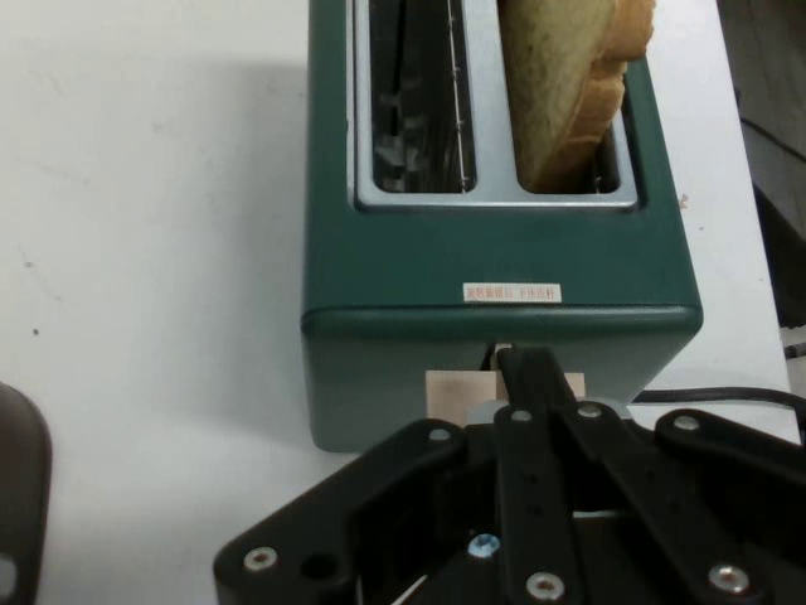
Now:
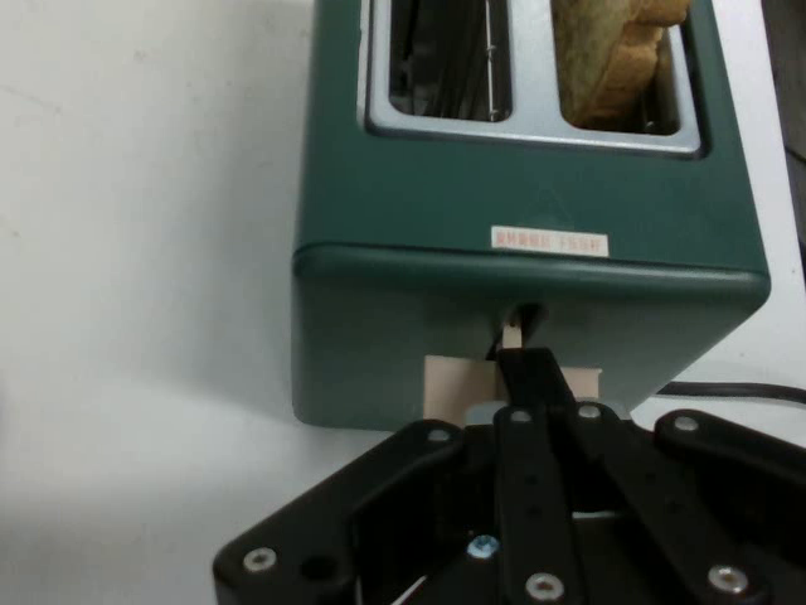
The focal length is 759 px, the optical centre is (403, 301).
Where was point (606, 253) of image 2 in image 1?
[559, 299]
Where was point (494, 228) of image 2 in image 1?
[465, 285]
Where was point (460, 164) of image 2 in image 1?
[435, 231]
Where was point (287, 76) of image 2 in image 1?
[289, 135]
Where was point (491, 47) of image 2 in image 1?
[460, 122]
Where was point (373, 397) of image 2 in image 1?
[380, 425]
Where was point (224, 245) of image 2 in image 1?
[242, 293]
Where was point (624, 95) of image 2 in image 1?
[575, 155]
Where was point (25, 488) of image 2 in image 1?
[82, 523]
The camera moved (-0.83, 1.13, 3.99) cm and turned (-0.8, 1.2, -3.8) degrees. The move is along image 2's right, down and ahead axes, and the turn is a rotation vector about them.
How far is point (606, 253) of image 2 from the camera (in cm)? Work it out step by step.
Same point in image 1: (559, 299)
Lens distortion: small
Corrected for the turn = (559, 299) rotated by (0.8, -1.2, 3.8) degrees = (543, 298)
Shift in x = 543 - 606 = -63 px
Pixels from centre = 543 - 403 = 140 px
Depth = (focal length · move right - pixels from centre · move ahead) / shift = (759 · (-0.83) - 140 · 3.99) / (-63) = (-629.97 - 558.6) / (-63) = -1188.57 / (-63) = 18.9 cm
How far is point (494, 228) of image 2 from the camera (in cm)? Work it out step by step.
Same point in image 1: (465, 285)
Lens distortion: small
Corrected for the turn = (465, 285) rotated by (0.8, -1.2, 3.8) degrees = (450, 278)
Shift in y = 278 - 228 = 50 px
Pixels from centre = 278 - 301 = -23 px
Depth = (focal length · move down - pixels from centre · move ahead) / shift = (759 · 1.13 - (-23) · 3.99) / 50 = (857.67 - (-91.77)) / 50 = 949.44 / 50 = 19.0 cm
